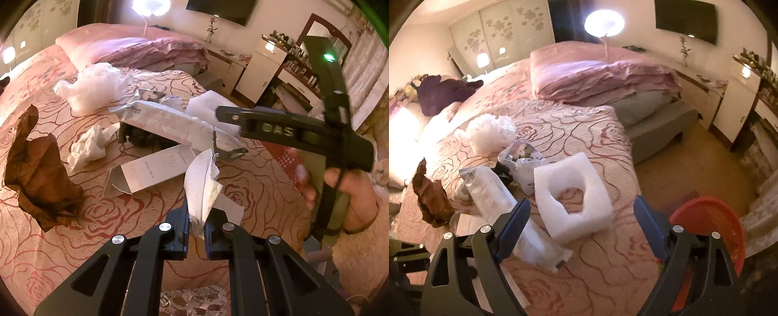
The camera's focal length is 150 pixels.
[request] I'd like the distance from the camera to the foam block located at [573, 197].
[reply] Around 17.7cm.
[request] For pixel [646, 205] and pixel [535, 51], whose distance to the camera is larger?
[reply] pixel [535, 51]
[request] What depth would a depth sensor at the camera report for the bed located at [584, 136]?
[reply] I'd say 24.5cm.
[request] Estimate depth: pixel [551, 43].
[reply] I'd say 257.7cm.
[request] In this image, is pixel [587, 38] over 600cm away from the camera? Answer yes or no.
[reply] No
